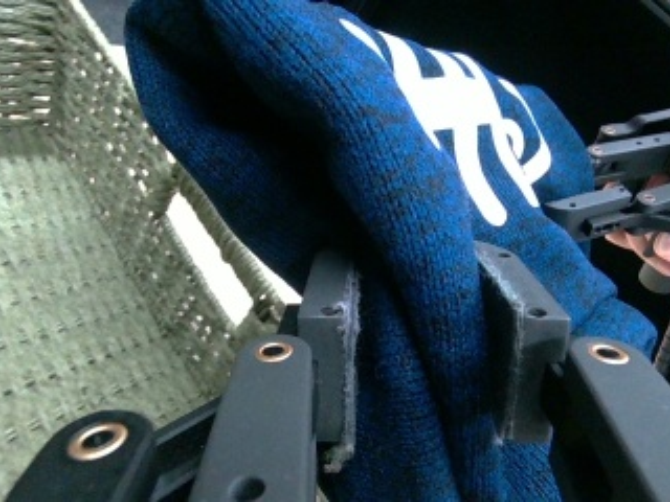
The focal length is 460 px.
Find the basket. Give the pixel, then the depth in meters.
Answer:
[21,262], 0.287 meters

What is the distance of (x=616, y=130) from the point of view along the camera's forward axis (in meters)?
0.231

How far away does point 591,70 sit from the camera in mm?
1100

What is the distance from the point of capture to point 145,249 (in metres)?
0.294

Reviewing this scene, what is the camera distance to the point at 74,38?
0.952 feet

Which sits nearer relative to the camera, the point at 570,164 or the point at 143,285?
the point at 570,164

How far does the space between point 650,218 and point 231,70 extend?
19.3 cm

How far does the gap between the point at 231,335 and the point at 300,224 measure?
0.163 m

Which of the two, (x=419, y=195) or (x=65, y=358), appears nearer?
(x=419, y=195)

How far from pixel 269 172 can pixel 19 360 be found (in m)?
0.233

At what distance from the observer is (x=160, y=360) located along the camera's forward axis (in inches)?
11.27

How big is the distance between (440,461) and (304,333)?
39 mm

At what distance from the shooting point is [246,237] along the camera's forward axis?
0.342 feet

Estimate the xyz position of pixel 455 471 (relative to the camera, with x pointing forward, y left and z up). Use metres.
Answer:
(0.086, -0.023, -0.043)

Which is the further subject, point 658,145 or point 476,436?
point 658,145

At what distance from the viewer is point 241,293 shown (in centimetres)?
35.1

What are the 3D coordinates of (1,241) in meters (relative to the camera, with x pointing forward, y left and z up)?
(0.289, 0.200, 0.006)

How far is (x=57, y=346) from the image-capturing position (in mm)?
267
